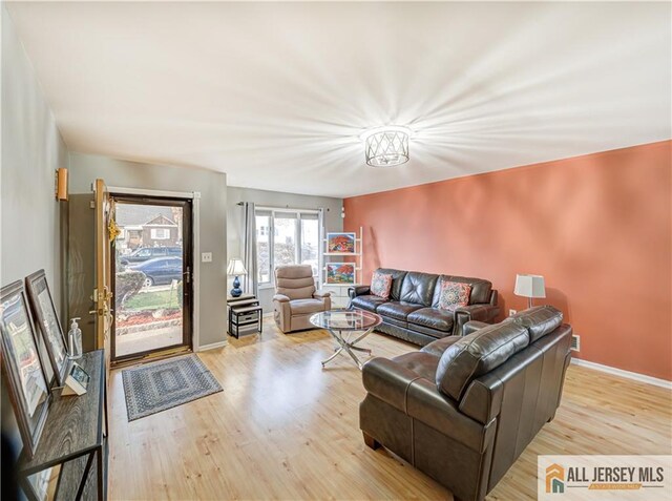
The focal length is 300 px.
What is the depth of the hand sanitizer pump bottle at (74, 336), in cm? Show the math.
Edge pixels: (74, 317), (76, 359)
True size ≈ 27.5 cm
Size in pixels = √((76 - 74)² + (359 - 317)²) = 42 px
Distance from the camera = focal length · true size / size in pixels = 300 · 27.5 / 42 = 196.4 cm
